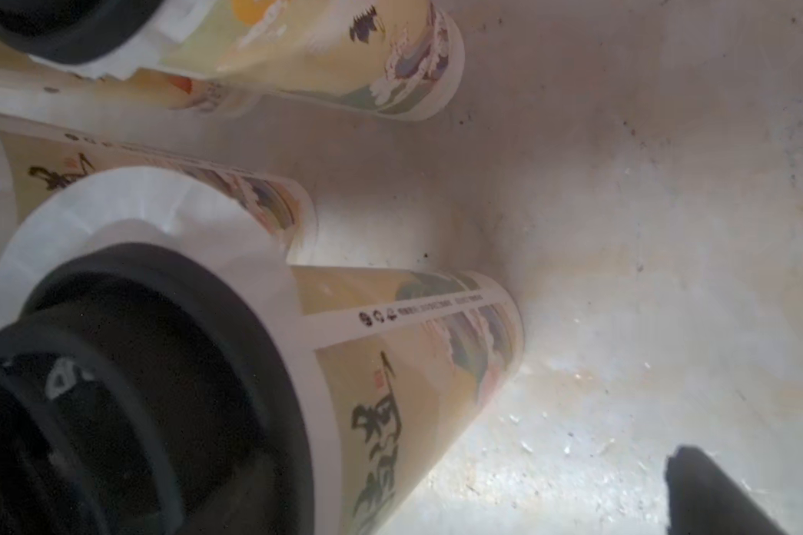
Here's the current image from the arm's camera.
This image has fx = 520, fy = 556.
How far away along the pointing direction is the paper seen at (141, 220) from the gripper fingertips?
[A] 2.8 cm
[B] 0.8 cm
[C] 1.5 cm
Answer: [A]
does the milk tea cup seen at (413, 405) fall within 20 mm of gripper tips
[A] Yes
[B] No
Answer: [B]
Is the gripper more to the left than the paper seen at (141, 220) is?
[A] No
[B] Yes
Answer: [A]
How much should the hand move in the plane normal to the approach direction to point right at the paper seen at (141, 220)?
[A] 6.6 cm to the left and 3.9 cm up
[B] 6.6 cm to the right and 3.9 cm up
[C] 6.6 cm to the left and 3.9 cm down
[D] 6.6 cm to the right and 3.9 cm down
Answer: [A]
